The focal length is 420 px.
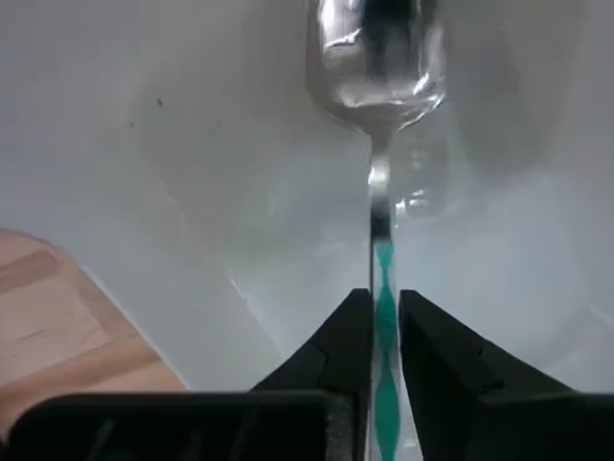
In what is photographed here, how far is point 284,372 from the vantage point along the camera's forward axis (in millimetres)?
64

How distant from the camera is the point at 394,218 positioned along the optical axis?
0.486 ft

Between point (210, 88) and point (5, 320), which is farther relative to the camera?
point (5, 320)

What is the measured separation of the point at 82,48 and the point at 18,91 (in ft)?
0.082

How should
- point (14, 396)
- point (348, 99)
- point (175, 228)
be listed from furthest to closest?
point (14, 396) > point (175, 228) > point (348, 99)

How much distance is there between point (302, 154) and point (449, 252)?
2.60 inches

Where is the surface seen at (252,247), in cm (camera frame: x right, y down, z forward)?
(-1.9, 0.6, 15.3)

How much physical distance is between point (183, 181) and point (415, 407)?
104mm

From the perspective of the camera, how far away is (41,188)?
5.81 inches

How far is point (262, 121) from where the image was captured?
0.137 m

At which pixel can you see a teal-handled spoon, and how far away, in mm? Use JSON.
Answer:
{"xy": [377, 77], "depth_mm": 127}

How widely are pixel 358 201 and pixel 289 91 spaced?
0.142ft

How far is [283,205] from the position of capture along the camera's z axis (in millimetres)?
146

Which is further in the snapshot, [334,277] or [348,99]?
[334,277]

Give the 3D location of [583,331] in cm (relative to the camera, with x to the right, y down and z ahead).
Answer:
(11.9, 4.3, 16.6)

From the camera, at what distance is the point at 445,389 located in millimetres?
67

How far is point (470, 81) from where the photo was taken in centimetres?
13.2

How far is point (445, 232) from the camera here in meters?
0.150
